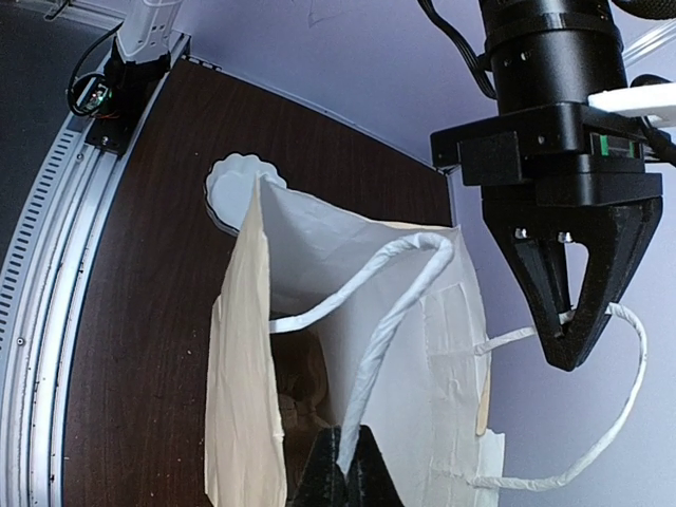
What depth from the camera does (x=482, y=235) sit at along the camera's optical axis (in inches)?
31.55

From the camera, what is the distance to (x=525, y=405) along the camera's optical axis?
0.593 metres

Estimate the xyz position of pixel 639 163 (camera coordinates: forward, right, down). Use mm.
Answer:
(88, 99, -29)

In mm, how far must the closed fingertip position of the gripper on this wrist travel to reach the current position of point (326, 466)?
24

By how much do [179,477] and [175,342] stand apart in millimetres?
186

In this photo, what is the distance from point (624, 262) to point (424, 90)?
0.718 meters

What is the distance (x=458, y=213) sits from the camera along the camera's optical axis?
0.876 meters

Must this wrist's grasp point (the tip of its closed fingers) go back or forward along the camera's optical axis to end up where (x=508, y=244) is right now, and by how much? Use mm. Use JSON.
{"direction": "forward", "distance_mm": 44}

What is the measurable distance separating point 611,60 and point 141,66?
19.12 inches

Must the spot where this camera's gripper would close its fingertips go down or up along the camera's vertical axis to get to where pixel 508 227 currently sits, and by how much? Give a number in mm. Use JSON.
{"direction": "up", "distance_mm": 64}

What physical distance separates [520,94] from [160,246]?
0.479m

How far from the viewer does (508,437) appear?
59.8 centimetres

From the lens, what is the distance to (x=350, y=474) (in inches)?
2.70

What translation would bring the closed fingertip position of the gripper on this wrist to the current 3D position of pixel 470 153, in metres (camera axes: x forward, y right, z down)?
(0.020, 0.041, -0.087)

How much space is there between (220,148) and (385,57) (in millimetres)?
371

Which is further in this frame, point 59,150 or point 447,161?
point 59,150

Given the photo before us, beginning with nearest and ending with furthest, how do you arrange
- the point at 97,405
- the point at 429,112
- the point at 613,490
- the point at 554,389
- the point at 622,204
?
1. the point at 622,204
2. the point at 97,405
3. the point at 613,490
4. the point at 554,389
5. the point at 429,112

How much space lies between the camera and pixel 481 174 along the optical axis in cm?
11.0

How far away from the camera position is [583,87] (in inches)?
3.54

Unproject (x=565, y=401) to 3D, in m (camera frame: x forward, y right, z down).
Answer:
(0.526, 0.404, 0.275)

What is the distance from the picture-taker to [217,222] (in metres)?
0.518

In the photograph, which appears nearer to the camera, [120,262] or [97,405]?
[97,405]

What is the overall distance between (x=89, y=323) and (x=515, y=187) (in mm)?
479

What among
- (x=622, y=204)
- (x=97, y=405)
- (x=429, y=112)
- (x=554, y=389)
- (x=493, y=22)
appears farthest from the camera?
(x=429, y=112)

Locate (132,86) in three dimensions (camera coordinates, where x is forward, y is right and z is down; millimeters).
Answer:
(401, -292, -228)

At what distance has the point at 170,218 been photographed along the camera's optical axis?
0.481 m

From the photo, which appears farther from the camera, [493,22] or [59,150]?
[59,150]
